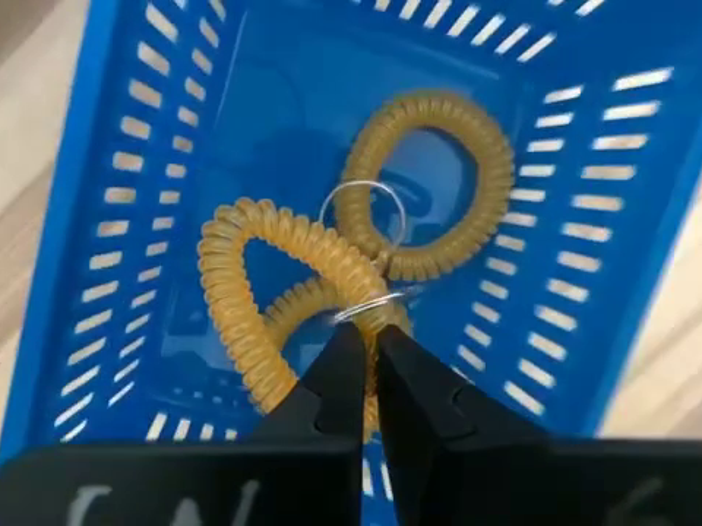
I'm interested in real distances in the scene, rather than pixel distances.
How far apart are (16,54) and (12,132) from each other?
2.0cm

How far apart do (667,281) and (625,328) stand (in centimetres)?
7.6

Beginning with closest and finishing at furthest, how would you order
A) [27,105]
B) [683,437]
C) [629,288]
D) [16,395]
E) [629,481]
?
[629,481], [16,395], [629,288], [27,105], [683,437]

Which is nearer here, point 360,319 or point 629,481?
point 629,481

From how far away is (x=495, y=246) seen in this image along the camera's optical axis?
13.8 cm

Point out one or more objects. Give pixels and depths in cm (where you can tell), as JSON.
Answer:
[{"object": "metal ring", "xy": [366, 306]}, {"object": "orange spring keychain", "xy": [239, 298], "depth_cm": 11.7}]

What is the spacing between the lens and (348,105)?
13.1 centimetres

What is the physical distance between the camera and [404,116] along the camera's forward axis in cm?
12.8

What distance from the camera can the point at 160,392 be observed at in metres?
0.133

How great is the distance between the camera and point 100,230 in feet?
0.277

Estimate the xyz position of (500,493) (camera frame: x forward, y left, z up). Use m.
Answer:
(0.044, -0.014, -0.021)

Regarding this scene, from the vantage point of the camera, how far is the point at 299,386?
74 mm

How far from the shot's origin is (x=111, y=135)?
0.258ft

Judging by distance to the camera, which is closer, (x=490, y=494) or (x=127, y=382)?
(x=490, y=494)

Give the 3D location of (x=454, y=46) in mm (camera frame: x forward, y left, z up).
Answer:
(129, -28, 59)

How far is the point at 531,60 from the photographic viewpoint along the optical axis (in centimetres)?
12.9

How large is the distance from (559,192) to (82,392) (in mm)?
120

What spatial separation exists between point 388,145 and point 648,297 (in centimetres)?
7.1
